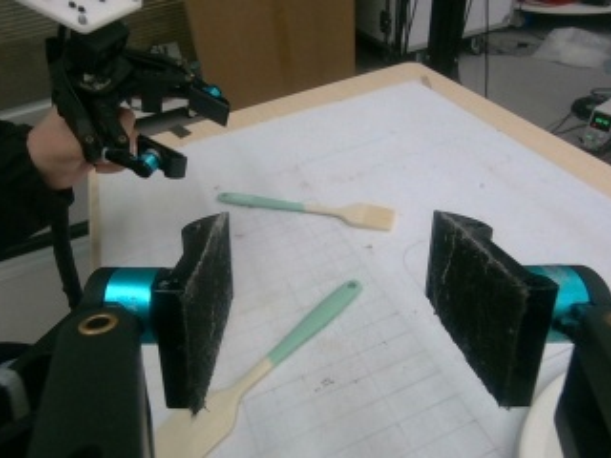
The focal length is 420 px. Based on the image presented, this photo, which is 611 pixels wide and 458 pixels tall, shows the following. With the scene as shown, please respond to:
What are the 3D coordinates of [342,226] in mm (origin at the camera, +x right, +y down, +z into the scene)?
(39, -3, 436)

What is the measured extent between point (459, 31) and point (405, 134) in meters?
1.015

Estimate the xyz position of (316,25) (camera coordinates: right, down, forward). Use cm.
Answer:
(4.7, -92.1, 187.4)

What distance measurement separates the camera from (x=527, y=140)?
0.537 m

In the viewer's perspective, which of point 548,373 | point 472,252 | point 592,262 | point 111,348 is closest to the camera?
point 111,348

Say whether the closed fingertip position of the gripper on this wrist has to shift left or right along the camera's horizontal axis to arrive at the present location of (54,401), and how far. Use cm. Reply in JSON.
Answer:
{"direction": "left", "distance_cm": 3.5}

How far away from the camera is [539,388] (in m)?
0.292

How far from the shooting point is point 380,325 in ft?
1.128

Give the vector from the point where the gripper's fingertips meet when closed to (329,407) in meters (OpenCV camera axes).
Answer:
(0.013, 0.121, 0.185)

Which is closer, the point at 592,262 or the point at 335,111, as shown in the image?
the point at 592,262

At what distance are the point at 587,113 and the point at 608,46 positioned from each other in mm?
730

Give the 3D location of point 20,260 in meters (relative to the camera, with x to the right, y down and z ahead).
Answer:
(-1.011, 0.112, 1.422)

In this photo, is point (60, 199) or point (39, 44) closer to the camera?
point (60, 199)

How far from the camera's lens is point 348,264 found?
39.7cm

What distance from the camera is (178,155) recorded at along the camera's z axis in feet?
0.992

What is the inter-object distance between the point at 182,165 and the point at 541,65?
2345mm

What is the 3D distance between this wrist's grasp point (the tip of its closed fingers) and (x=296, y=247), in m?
0.308

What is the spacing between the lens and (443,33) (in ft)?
4.424

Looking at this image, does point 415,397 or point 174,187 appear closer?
point 415,397

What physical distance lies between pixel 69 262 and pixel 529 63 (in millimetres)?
2368

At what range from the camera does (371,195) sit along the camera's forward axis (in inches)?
18.44

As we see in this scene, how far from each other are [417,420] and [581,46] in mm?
2512

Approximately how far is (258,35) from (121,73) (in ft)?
5.428

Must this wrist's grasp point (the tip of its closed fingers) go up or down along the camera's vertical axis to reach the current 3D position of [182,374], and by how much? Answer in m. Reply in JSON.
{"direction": "down", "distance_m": 0.020}

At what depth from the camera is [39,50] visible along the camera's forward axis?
217.4cm

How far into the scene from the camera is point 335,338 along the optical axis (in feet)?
1.108

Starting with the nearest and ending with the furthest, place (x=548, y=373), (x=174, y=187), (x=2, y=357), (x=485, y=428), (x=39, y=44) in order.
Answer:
(x=485, y=428) < (x=548, y=373) < (x=2, y=357) < (x=174, y=187) < (x=39, y=44)
